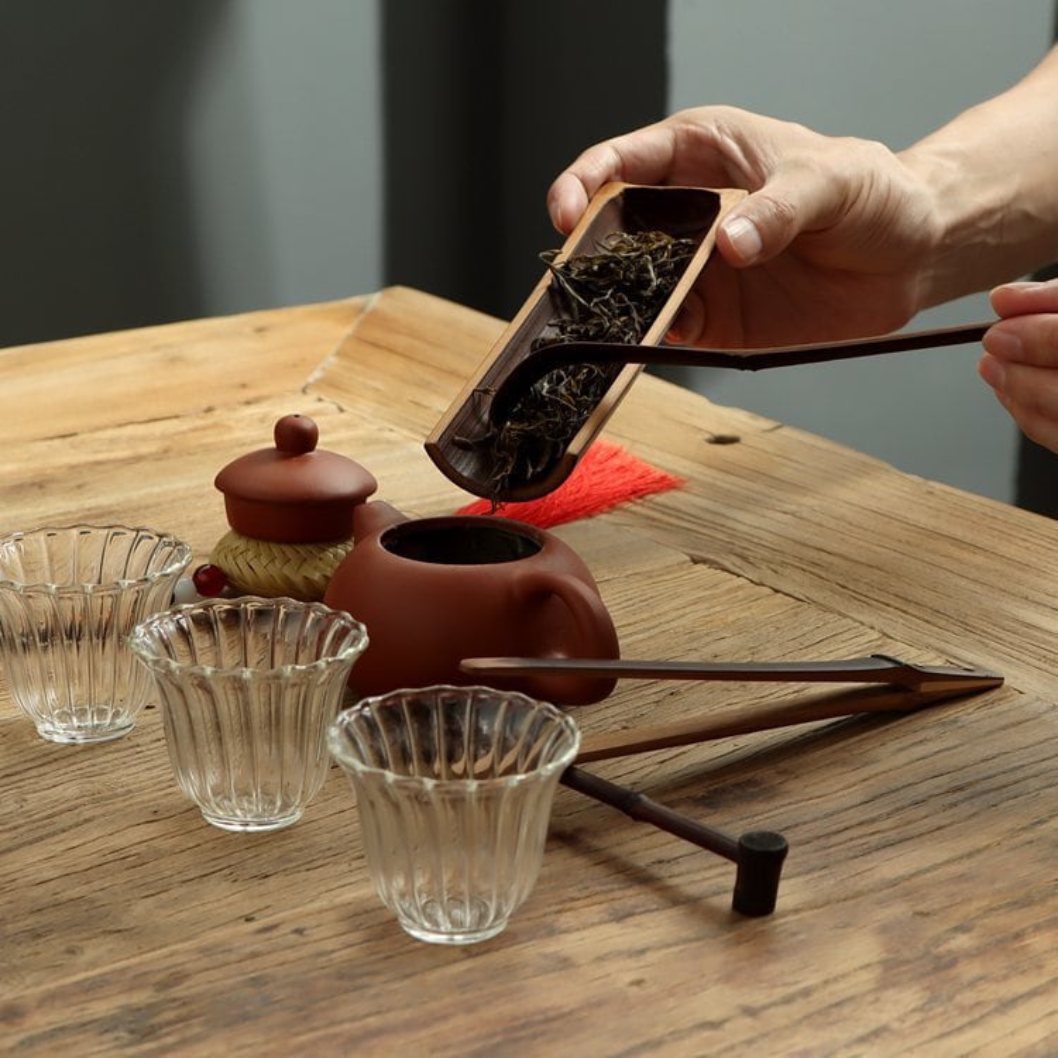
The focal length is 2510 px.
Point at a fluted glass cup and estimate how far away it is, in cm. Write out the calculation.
Location: (454, 800)
Opposite edges: (452, 687), (454, 941)
Apparent size = √((454 − 452)² + (941 − 687)²) = 254 px
Real size ≈ 6.1 cm
Distance from the camera = focal length × real size / apparent size = 2510 × 6.1 / 254 = 60.3 cm
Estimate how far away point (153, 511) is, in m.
0.89
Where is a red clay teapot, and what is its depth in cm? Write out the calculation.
Location: (469, 603)
Opposite edges: (333, 574), (615, 634)
Apparent size = √((615 − 333)² + (634 − 574)²) = 288 px
Real size ≈ 8.1 cm
Distance from the camera = focal length × real size / apparent size = 2510 × 8.1 / 288 = 70.6 cm
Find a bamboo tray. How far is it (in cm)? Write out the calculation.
Location: (543, 308)
Opposite edges: (456, 483), (690, 189)
Apparent size = √((690 − 456)² + (483 − 189)²) = 376 px
Real size ≈ 12.5 cm
Distance from the camera = focal length × real size / apparent size = 2510 × 12.5 / 376 = 83.4 cm
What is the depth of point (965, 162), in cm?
105.5
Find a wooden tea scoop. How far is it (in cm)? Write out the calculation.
Location: (704, 359)
Opposite edges: (480, 397), (983, 333)
Apparent size = √((983 − 480)² + (397 − 333)²) = 507 px
Real size ≈ 14.9 cm
Distance from the camera = focal length × real size / apparent size = 2510 × 14.9 / 507 = 73.8 cm
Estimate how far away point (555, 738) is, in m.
0.61
